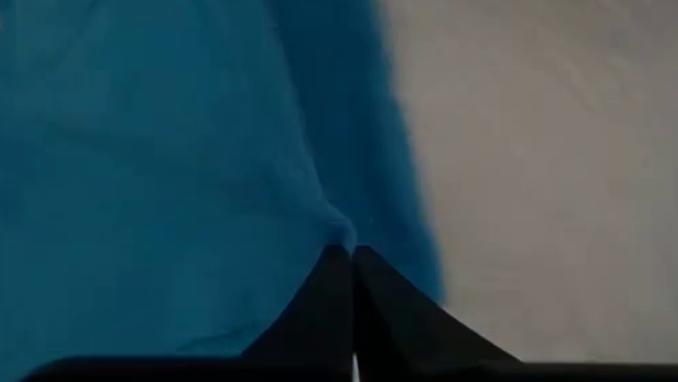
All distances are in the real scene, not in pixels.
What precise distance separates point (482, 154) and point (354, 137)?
1.92 inches

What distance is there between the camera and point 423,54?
173 millimetres

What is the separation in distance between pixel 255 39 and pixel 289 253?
0.286 feet

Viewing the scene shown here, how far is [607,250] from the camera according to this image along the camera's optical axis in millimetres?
163

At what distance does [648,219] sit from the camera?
16.2cm

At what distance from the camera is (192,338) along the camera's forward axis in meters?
0.17

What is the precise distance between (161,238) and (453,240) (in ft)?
0.39

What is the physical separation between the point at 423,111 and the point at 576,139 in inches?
2.20

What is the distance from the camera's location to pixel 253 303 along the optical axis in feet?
0.56

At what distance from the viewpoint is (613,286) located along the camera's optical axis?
6.37 inches

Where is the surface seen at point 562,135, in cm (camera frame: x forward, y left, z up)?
(16.7, -8.2, 2.0)

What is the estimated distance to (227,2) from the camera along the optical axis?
176 mm

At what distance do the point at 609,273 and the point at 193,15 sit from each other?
0.19 meters

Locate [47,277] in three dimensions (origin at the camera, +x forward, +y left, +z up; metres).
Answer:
(0.180, 0.126, -0.038)

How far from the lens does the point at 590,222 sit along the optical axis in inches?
6.45

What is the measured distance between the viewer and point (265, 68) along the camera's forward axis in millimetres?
175

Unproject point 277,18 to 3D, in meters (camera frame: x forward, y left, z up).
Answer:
(0.175, 0.025, 0.070)
